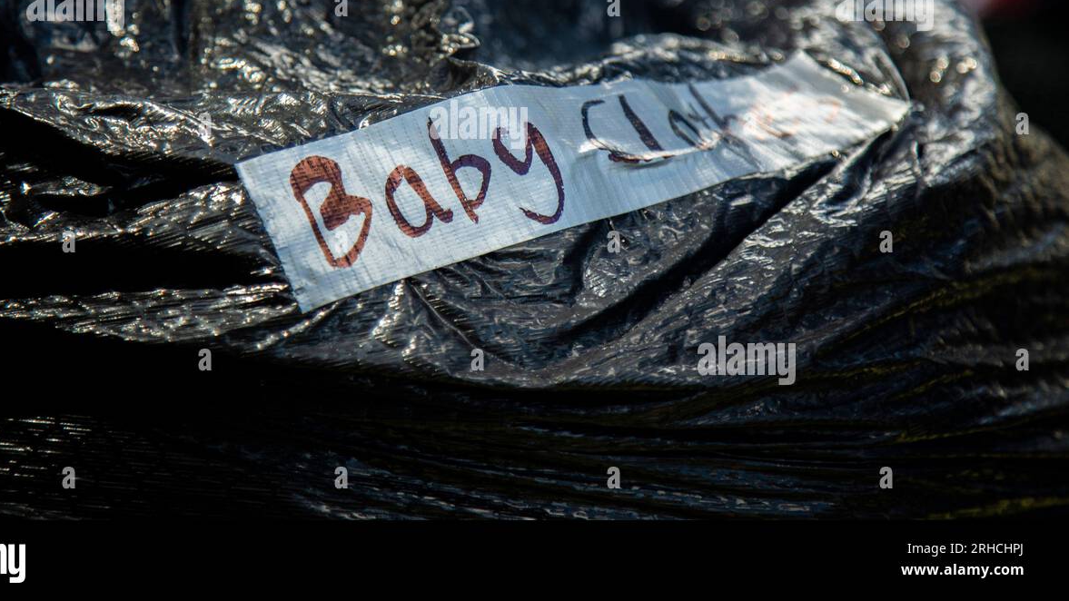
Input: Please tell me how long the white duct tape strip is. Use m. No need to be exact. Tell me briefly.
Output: 0.20 m.
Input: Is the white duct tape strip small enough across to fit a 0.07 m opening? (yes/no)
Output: yes
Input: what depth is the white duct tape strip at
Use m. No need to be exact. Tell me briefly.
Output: Roughly 0.45 m.
